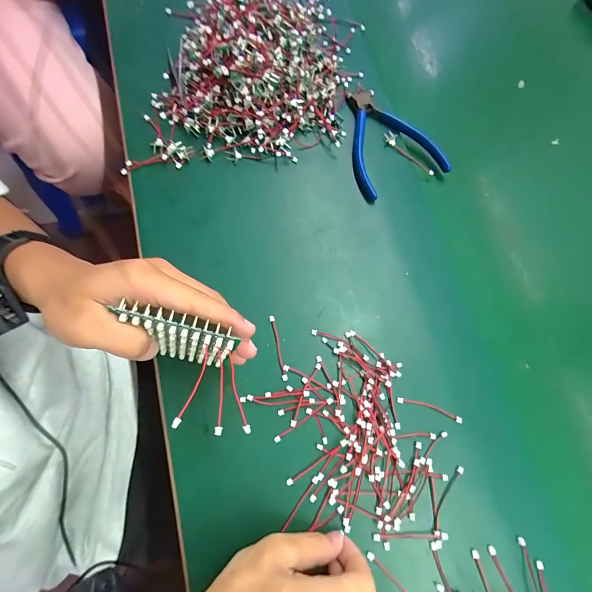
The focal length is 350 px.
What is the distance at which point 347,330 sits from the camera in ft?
1.044

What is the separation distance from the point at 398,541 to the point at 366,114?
1.354ft

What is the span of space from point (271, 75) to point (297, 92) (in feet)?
0.106

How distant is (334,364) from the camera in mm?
308

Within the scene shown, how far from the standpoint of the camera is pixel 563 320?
0.669m

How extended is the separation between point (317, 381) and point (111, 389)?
265mm

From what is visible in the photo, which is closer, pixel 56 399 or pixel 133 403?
pixel 56 399

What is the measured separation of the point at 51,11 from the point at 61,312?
649 millimetres

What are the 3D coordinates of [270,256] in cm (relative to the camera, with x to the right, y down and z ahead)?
(-2.5, -3.9, 33.8)

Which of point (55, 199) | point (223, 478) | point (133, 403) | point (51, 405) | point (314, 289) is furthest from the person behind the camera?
point (55, 199)

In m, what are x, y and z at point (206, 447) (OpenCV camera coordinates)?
(-0.073, 0.124, 0.283)

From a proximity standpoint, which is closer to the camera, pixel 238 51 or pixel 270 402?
pixel 270 402

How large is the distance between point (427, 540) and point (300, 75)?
43.7 cm

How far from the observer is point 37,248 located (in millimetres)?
269

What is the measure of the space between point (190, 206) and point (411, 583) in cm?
37.1

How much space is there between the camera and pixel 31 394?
1.172ft

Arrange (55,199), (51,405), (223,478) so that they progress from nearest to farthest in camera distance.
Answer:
(223,478) < (51,405) < (55,199)

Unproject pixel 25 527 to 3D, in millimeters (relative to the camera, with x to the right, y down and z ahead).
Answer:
(-260, 223, 333)

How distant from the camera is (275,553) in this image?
227mm

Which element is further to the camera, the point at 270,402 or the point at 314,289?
the point at 314,289

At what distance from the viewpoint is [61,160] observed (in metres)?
0.538

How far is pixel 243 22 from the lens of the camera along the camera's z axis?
0.347 m

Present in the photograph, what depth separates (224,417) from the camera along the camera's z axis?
0.942 feet
